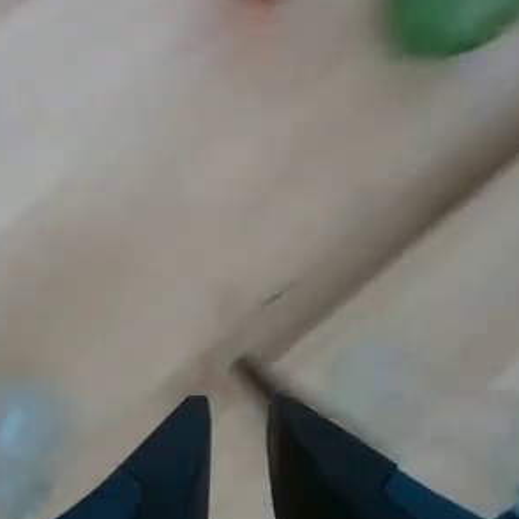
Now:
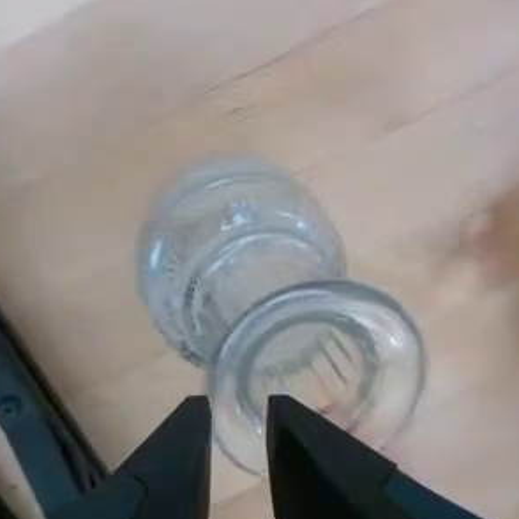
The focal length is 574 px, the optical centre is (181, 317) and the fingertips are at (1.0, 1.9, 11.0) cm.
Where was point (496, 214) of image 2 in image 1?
[205, 362]
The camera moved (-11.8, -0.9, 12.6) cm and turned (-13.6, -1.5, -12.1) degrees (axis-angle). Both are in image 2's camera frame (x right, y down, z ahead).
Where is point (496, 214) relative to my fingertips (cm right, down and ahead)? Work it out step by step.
Match in image 1: (205, 362)
Lens distortion: small
With the camera's turn undone = (205, 362) rotated by (13.6, 1.5, 12.1) degrees = (225, 232)
Disparity in x = 225 - 496 = -271 px
Pixels from centre = 225 - 181 = 44 px
Depth = (focal length * move right - pixels from centre * move ahead) / disparity = (574 * (-11.8) - 44 * 12.6) / (-271) = (-6773.2 - 554.4) / (-271) = -7327.6 / (-271) = 27.0 cm
Right of the camera ≈ 15.0 cm
Down from the camera ≈ -4.9 cm
From the fingertips = (right, down, depth) - fingertips = (15.0, -4.9, 27.0) - (1.0, 1.9, 11.0) = (14.0, -6.8, 16.0) cm
Would closing now pinch that exact spot? no
